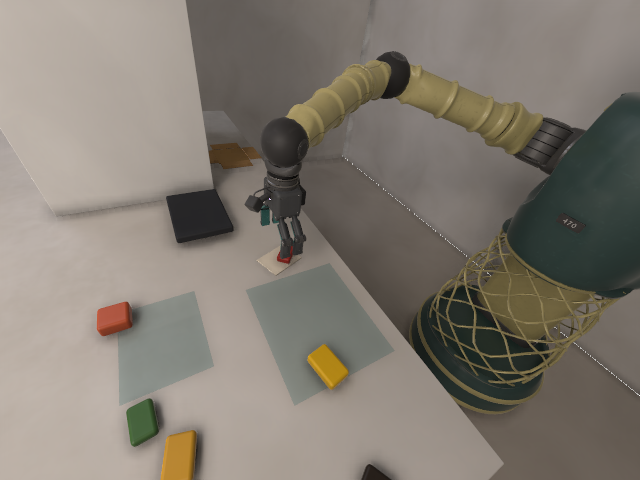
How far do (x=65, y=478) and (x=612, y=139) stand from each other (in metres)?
1.18

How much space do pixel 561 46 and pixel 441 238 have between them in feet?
4.04

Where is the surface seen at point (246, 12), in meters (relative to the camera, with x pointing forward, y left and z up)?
(1.823, 0.491, 1.520)

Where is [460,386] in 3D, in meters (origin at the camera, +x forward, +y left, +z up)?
(1.118, -0.576, -0.600)

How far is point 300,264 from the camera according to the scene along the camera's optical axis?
2.271 feet

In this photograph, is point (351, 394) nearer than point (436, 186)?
Yes

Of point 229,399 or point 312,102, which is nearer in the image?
point 229,399

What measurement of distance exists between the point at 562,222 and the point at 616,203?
4.34 inches

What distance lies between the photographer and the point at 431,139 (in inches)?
78.78

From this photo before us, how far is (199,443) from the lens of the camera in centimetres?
39.8

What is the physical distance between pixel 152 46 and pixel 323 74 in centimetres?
203.4

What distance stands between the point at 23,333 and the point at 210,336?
1.046ft

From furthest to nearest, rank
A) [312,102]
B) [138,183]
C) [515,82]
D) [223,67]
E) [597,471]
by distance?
[223,67] → [515,82] → [597,471] → [138,183] → [312,102]

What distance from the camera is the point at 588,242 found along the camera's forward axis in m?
0.71

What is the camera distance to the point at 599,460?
3.609ft

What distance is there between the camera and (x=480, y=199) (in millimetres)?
1788

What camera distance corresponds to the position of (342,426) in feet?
1.43

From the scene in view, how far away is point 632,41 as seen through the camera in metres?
1.10

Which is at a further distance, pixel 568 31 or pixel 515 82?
pixel 515 82

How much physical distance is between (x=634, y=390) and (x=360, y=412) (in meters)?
1.78

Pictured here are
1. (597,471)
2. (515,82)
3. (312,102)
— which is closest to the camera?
(312,102)

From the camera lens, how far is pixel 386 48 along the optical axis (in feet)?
7.09

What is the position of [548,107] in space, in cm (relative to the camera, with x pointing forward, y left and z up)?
(137.4, -115.0, 66.7)
